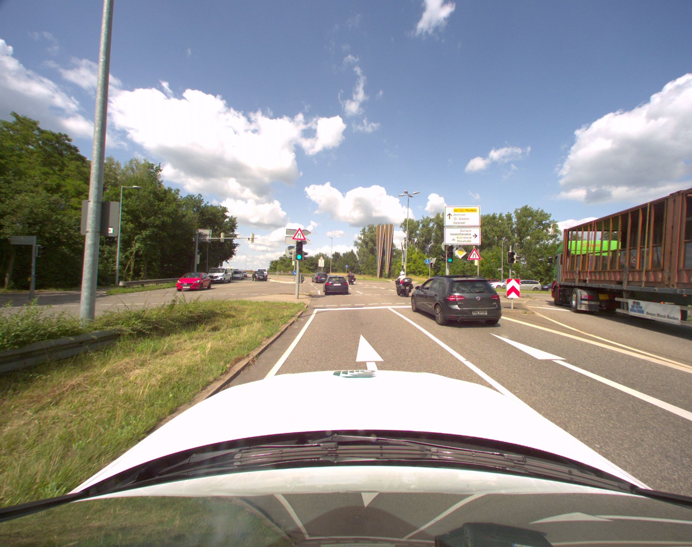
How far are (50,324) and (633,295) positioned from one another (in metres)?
14.8

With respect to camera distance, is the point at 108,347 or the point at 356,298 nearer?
the point at 108,347

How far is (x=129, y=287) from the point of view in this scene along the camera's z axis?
789 inches

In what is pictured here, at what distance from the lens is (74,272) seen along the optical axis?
1974 cm

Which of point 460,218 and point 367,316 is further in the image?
point 460,218

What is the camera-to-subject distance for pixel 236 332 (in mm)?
6125

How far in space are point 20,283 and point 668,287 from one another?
3278 cm

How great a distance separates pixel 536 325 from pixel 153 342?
943 centimetres

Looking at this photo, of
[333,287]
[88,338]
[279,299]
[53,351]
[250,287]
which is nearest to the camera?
[53,351]

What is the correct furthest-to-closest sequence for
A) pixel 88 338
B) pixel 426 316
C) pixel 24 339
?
1. pixel 426 316
2. pixel 88 338
3. pixel 24 339

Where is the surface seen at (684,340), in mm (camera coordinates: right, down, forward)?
(8081, 1650, 6270)

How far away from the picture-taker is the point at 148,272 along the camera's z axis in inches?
1239

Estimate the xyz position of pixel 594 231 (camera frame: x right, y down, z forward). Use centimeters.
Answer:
(975, -159, 1034)

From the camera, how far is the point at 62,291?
17.9 meters

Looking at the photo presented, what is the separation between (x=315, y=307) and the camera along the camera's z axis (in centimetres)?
1215

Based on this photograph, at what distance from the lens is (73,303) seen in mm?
12790

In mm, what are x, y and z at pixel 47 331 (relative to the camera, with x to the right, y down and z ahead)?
(-3992, 773, 3408)

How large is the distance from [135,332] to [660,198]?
526 inches

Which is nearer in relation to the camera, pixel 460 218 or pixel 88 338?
pixel 88 338

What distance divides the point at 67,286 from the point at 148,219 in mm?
7661

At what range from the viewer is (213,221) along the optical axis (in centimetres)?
3773

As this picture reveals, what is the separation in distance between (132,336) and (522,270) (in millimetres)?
92948

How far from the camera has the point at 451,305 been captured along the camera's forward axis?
23.0ft
